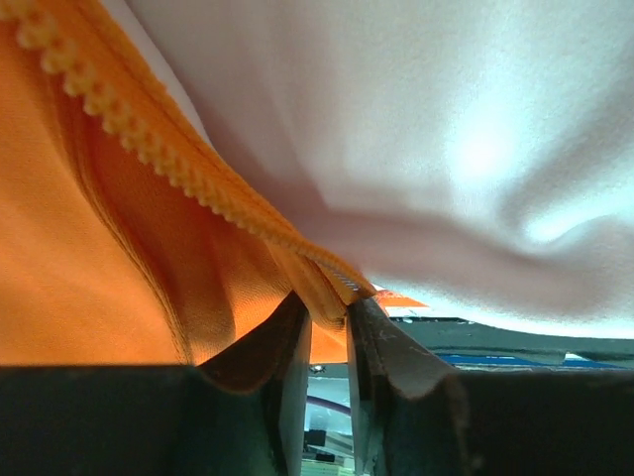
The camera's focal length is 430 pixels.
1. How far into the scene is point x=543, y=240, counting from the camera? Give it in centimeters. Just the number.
12.3
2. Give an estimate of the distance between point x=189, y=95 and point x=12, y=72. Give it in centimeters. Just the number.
3.4
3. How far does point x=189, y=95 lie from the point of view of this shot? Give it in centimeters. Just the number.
10.1
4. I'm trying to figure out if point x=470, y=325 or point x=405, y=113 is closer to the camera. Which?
point x=405, y=113
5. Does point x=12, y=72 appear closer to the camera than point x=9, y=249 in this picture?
Yes.
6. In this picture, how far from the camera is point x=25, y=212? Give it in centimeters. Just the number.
10.9
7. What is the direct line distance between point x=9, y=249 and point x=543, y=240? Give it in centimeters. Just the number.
15.0
